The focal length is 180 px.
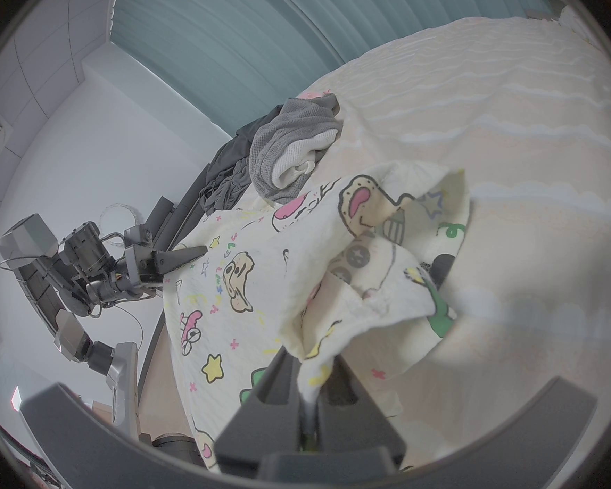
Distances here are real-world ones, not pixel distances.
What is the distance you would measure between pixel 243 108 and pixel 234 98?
14.9cm

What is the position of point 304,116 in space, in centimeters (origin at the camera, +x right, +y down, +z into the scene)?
(-0.2, -21.1, 25.8)

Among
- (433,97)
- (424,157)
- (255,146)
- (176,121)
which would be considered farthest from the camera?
(176,121)

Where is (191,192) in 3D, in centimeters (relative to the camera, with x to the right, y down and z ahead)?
(-129.1, -59.0, 178.3)

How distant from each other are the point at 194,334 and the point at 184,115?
2.500 m

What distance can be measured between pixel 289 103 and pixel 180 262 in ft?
1.146

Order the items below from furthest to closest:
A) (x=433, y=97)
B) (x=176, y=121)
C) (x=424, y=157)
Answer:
(x=176, y=121) → (x=433, y=97) → (x=424, y=157)

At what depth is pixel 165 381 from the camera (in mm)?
1321

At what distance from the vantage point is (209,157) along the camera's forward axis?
74.06 inches

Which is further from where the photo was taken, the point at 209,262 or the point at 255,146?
the point at 255,146

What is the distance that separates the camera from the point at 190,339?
0.124m

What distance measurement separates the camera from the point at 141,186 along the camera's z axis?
146.2 cm

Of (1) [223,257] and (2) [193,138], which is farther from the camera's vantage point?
(2) [193,138]

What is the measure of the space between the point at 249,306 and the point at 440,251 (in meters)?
0.122

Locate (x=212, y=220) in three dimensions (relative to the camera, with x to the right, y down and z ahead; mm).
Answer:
(-125, -32, 223)

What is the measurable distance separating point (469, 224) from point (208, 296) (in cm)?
20.3

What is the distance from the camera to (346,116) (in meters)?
0.279

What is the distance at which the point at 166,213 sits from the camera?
1.648 meters

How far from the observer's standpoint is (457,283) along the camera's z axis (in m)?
0.079

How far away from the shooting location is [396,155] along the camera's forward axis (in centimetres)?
15.3

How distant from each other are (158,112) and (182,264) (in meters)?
2.407

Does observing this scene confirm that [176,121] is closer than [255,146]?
No

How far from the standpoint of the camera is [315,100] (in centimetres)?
32.1
